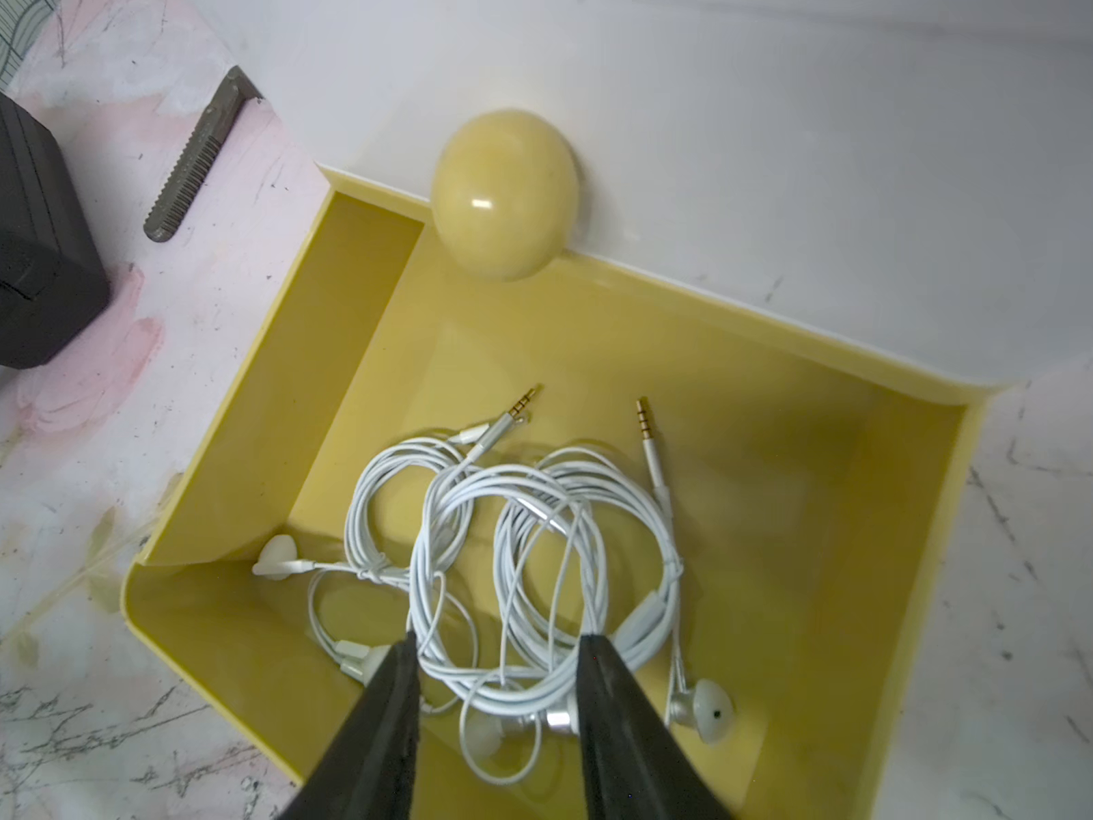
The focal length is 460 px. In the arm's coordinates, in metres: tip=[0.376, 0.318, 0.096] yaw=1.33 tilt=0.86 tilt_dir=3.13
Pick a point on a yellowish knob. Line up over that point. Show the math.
Yellowish knob: at (507, 178)
Where the gripper would land: (548, 633)
Gap right in the image ≈ 0.013 m, ignoring height (the point only appears left of the landing spot because of the viewpoint)
Gap up in the image ≈ 0.074 m
Image right, in the arm's axes = (cos(yaw), sin(yaw)) = (cos(1.33), sin(1.33)) = (0.238, 0.971)
Image up, in the arm's axes = (-sin(yaw), cos(yaw)) = (-0.971, 0.238)
Move = gap right × image right + gap up × image up = 0.013 × (0.238, 0.971) + 0.074 × (-0.971, 0.238) = (-0.069, 0.030) m
New position = tip + move = (0.376, 0.318) + (-0.069, 0.030) = (0.307, 0.348) m
Distance to move = √((-0.069)² + 0.030²) = 0.075 m
Already lined up (within 0.02 m)? 0.075 ≥ 0.02, so no
